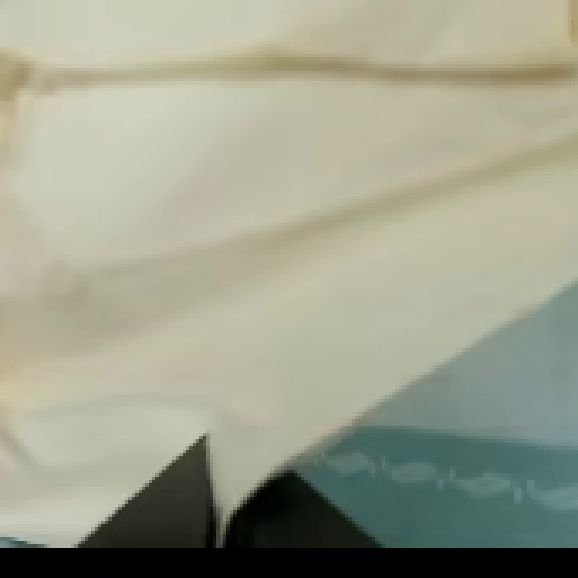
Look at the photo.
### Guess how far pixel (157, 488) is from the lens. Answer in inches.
Depth: 6.1 in.

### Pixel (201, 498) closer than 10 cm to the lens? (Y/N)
N

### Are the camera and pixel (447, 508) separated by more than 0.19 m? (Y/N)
Y

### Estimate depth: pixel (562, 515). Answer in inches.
That's 12.7 in.

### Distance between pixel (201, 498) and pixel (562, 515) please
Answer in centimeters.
Estimated: 21.8 cm.

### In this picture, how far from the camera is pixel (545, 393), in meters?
Close to 0.319 m.

